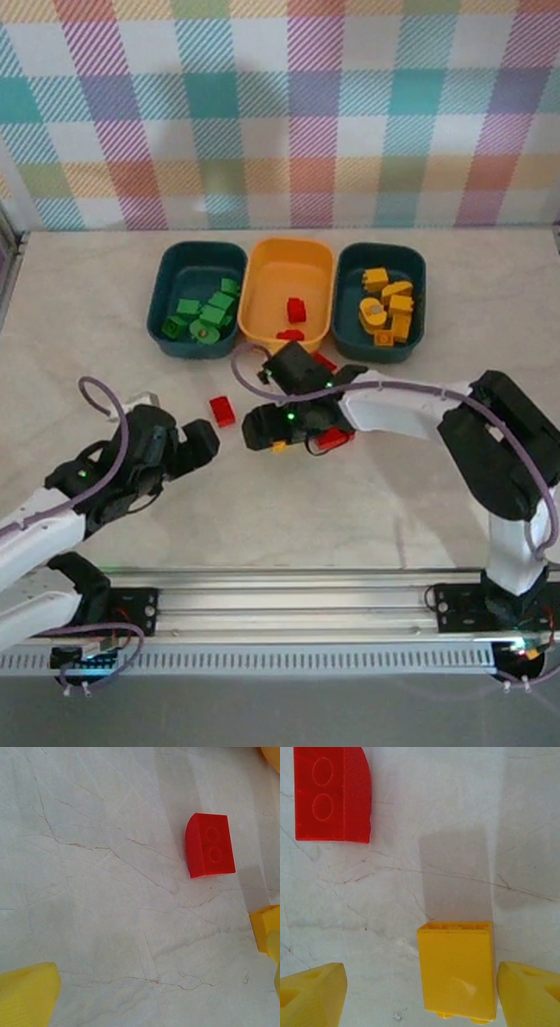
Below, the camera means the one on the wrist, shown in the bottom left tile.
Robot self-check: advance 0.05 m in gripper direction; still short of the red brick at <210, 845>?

Yes

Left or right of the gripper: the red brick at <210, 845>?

right

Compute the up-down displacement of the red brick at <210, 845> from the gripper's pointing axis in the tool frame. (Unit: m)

up: 0.024

